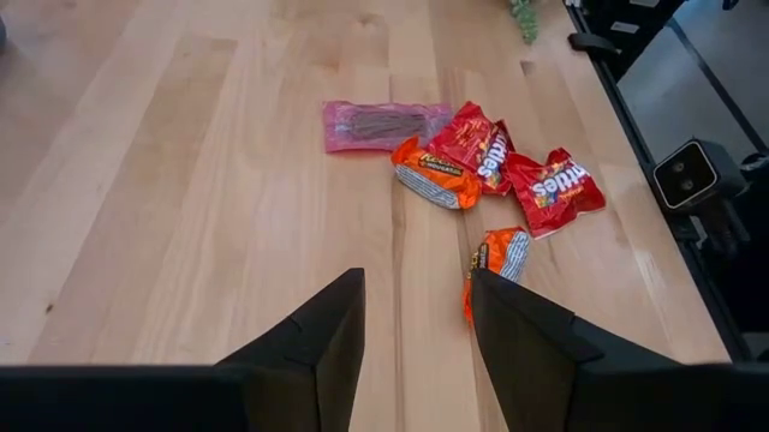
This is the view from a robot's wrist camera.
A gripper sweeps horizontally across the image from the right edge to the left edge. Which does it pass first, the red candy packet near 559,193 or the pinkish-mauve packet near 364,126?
The red candy packet.
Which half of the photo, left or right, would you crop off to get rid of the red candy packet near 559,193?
Right.
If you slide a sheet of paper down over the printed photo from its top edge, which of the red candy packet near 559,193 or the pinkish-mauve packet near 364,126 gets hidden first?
The pinkish-mauve packet.
